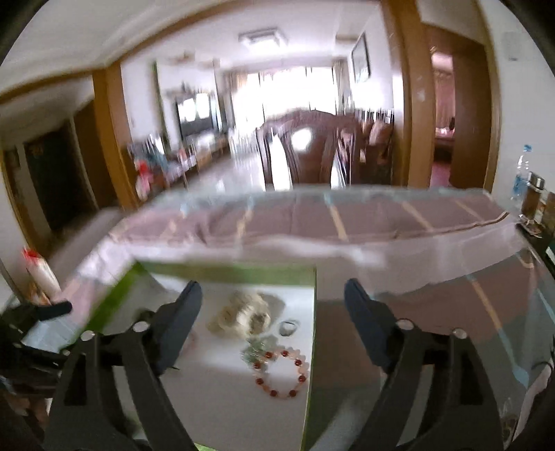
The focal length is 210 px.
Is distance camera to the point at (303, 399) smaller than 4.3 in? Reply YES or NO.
NO

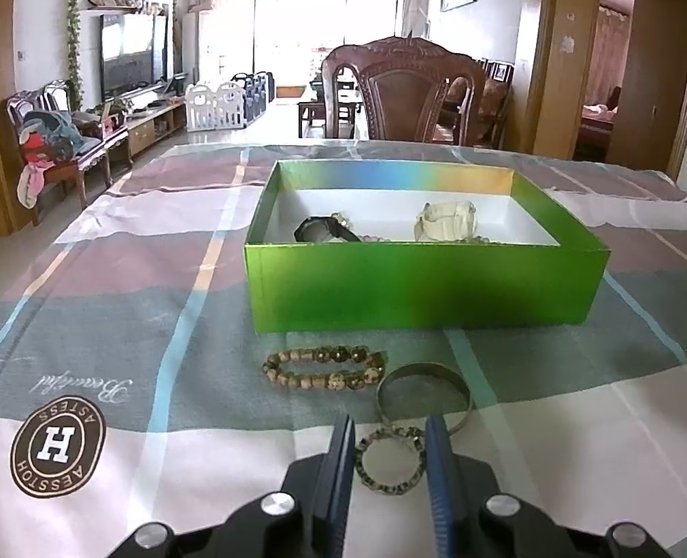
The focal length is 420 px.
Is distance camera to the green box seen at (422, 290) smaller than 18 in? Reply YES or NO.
YES

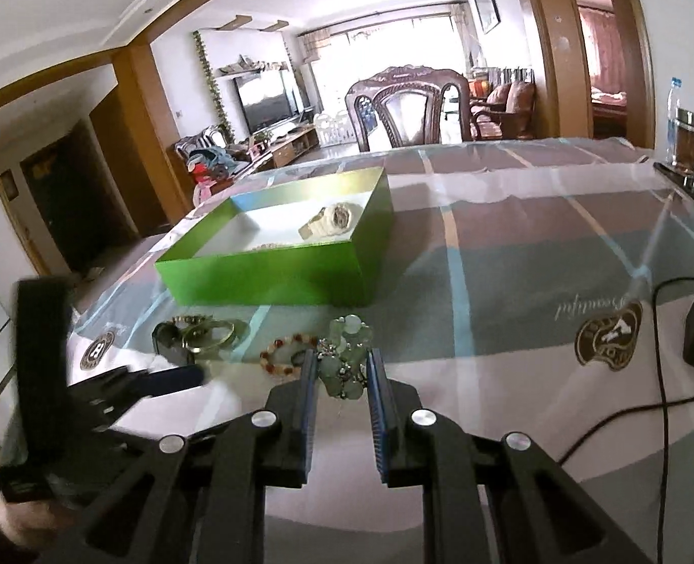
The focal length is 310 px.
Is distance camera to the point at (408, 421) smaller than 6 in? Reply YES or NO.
YES

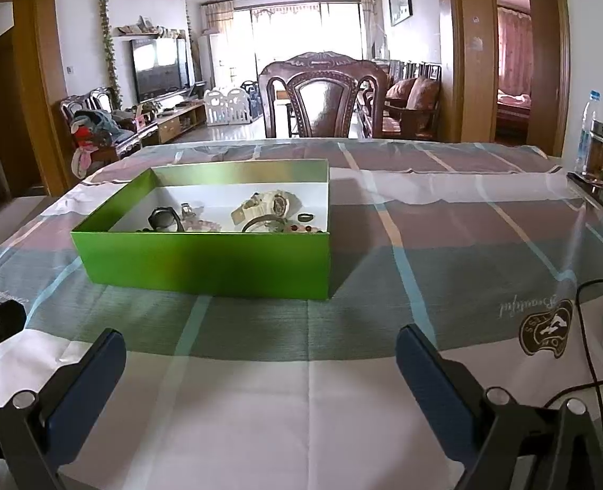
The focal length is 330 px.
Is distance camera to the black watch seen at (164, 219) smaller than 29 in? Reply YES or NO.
YES

